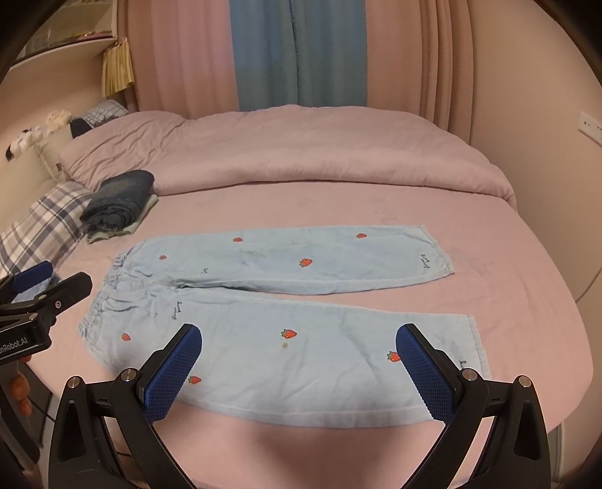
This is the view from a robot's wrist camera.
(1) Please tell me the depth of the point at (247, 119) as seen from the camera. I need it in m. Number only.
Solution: 1.054
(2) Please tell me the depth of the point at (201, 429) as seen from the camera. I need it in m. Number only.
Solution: 0.212
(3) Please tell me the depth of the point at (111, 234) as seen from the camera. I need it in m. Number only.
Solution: 0.570
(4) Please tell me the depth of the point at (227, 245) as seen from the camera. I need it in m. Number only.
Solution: 0.471
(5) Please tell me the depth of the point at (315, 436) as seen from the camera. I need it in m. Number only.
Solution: 0.208
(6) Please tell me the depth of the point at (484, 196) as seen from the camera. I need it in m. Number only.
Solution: 0.591
